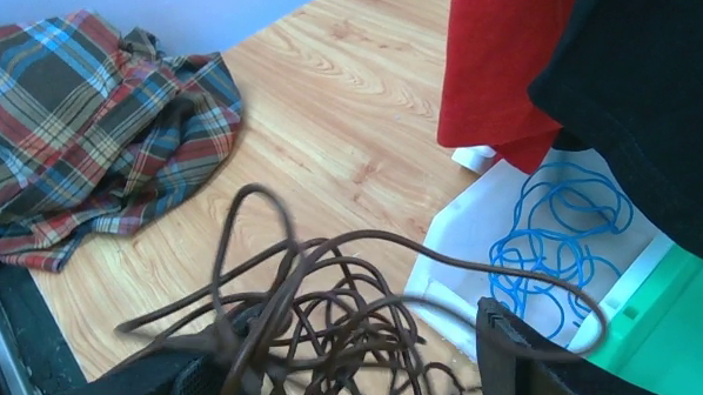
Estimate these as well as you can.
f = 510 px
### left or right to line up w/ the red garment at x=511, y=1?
Right

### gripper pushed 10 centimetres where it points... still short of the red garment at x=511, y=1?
Yes

